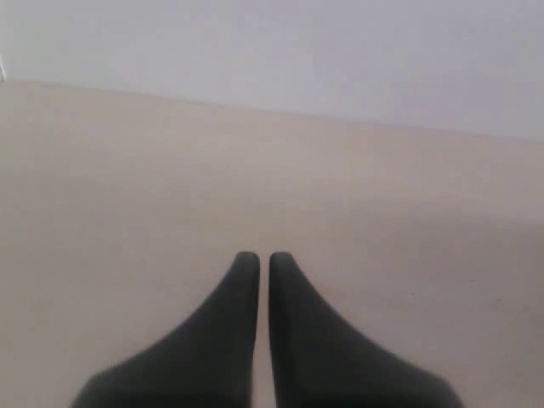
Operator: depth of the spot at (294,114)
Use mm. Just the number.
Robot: 653
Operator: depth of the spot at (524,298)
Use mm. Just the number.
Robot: 361
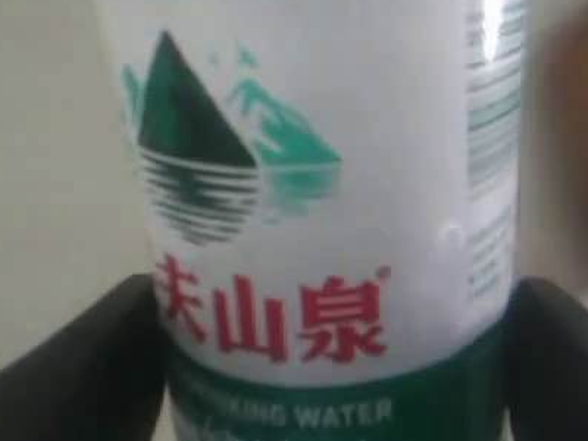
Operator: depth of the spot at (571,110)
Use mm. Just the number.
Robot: 341
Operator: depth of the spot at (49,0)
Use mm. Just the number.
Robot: 306
